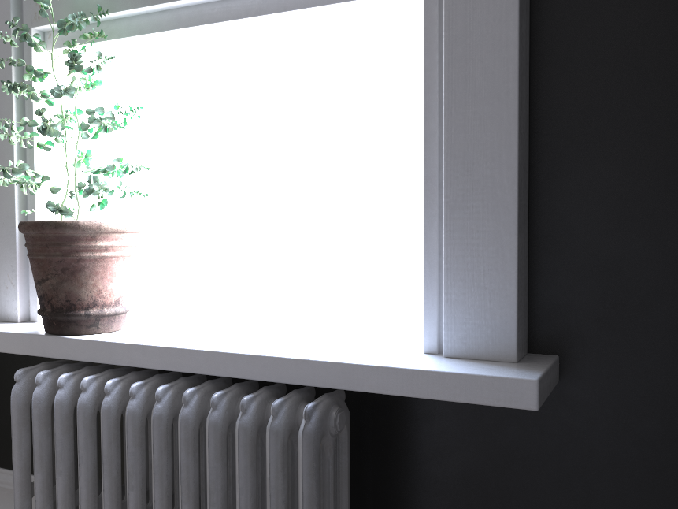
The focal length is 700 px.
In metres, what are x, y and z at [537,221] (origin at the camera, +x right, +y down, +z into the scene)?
(0.49, -0.08, 1.75)

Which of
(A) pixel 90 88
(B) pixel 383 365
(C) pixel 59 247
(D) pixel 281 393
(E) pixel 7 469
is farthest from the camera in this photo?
(E) pixel 7 469

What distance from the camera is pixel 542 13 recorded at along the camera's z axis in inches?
67.8

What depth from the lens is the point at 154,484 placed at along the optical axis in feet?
5.90

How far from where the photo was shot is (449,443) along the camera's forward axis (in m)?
1.87

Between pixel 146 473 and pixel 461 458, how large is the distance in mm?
924

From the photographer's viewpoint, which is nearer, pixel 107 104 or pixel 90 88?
pixel 90 88

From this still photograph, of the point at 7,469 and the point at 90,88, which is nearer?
the point at 90,88

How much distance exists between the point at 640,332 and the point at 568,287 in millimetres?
190

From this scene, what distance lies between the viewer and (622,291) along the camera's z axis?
1.67 metres

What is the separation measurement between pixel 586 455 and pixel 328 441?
2.07 feet

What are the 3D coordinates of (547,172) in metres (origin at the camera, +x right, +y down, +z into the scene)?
(0.51, -0.20, 1.73)

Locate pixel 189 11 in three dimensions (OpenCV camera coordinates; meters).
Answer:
(-0.45, -0.73, 2.10)

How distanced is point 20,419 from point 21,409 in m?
0.03

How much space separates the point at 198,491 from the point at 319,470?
1.20 ft

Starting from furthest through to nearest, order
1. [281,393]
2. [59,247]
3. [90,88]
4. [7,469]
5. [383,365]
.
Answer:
[7,469]
[90,88]
[59,247]
[281,393]
[383,365]

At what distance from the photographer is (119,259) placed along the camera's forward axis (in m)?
2.10

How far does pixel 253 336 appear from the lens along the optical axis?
2041 mm

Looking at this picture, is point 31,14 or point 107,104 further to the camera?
point 107,104

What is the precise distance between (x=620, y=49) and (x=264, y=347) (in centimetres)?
114

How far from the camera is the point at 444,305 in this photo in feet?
5.61

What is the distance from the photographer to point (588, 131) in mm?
1687

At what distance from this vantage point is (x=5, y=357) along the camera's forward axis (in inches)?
102
